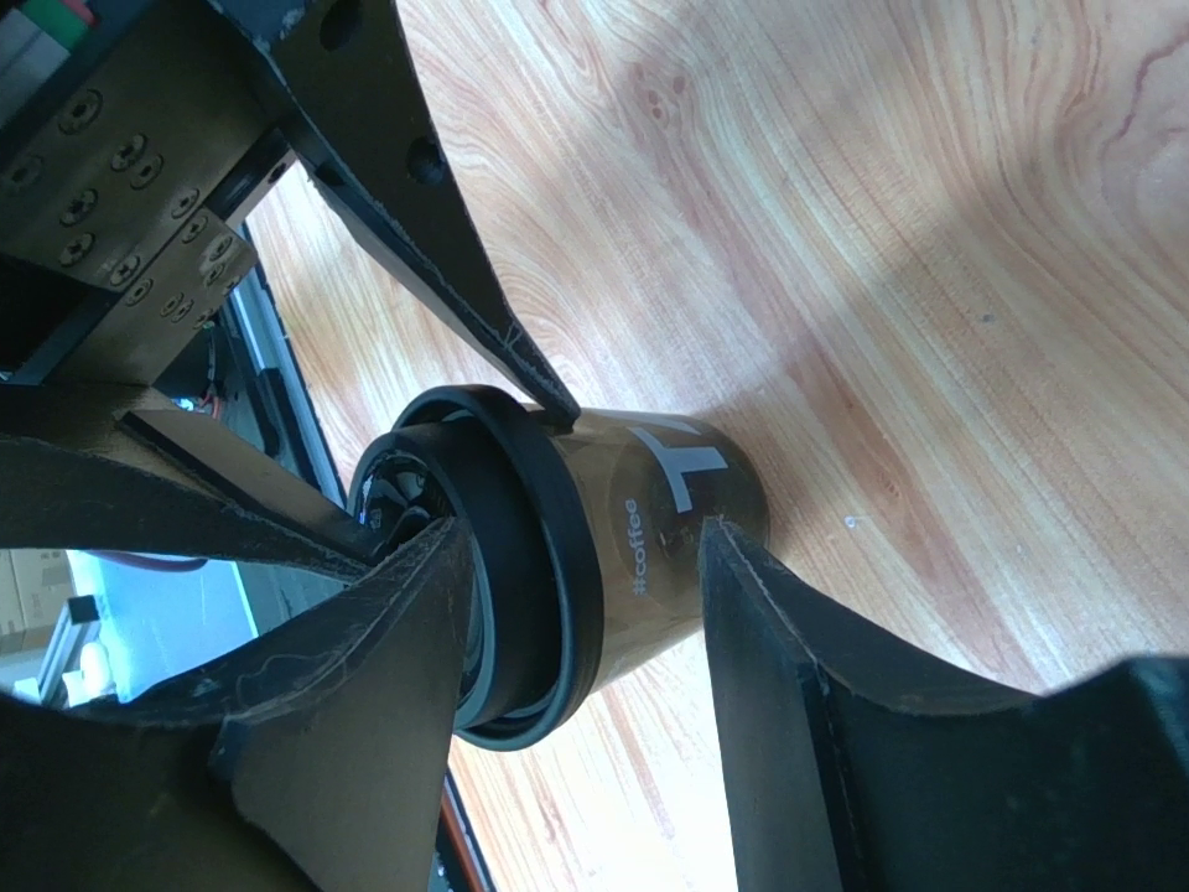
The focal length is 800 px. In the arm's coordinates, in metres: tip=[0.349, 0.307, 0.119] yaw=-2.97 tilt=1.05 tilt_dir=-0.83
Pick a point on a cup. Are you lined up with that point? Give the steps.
Cup: pixel (622, 539)
Going straight down, the gripper lands at: (840, 485)
Gap right in the picture ≈ -0.011 m
Gap up in the picture ≈ -0.006 m
Picture right, in the arm's axes = (cos(yaw), sin(yaw)) = (cos(-2.97), sin(-2.97)) = (-0.985, -0.171)
Picture up, in the arm's axes = (-sin(yaw), cos(yaw)) = (0.171, -0.985)
Move = gap right · picture right + gap up · picture up = -0.011 · (-0.985, -0.171) + (-0.006) · (0.171, -0.985) = (0.010, 0.008) m
Goal = tip + move = (0.349, 0.307) + (0.010, 0.008) = (0.359, 0.315) m
Distance to move = √(0.010² + 0.008²) = 0.013 m
Lined up (within 0.02 m)? 0.013 < 0.02, so yes
